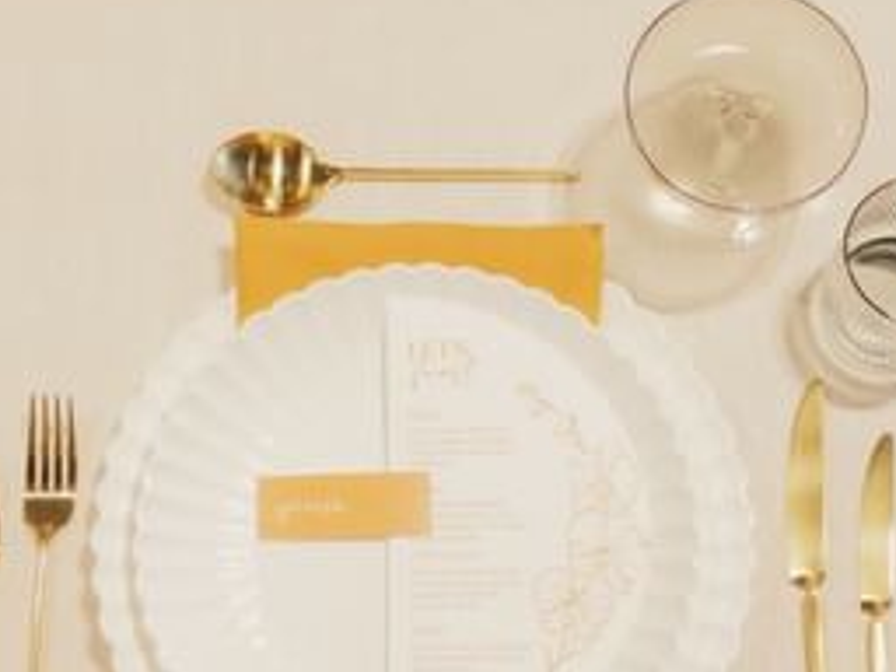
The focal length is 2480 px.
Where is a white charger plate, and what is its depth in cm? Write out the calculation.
Position in the image: (701, 551)
Edge pixels: (92, 551), (750, 544)
Size in the image = √((750 − 92)² + (551 − 544)²) = 658 px
Physical size ≈ 31.1 cm
Distance = focal length × physical size ÷ size in the image = 2480 × 31.1 ÷ 658 = 117.2 cm
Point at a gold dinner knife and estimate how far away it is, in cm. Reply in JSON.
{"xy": [810, 603], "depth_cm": 118.9}
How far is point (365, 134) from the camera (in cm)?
127.5
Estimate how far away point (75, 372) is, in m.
1.236
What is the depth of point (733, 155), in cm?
125.5
